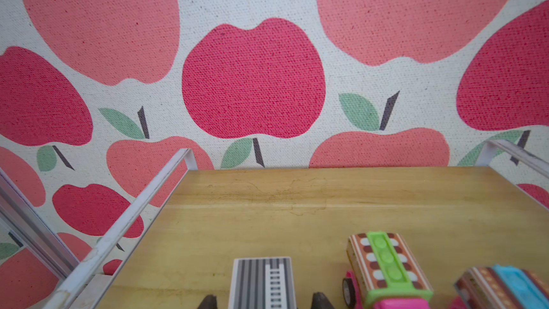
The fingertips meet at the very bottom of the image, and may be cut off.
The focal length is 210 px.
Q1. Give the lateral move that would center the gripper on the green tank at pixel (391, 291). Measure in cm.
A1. 5.1 centimeters to the right

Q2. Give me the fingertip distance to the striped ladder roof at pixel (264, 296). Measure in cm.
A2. approx. 1.4 centimeters

